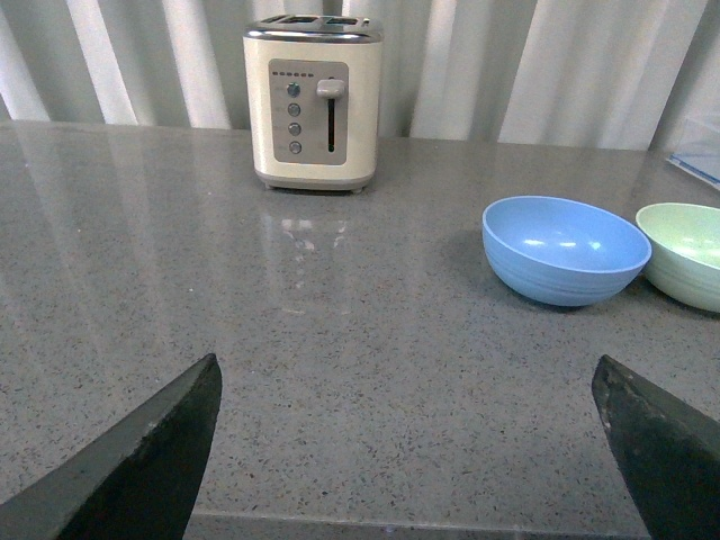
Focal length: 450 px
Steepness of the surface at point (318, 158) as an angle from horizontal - 88 deg
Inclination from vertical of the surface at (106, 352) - 90 deg
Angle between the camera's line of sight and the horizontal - 32 deg
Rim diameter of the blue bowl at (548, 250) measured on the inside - 13 cm
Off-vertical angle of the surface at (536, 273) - 13 deg
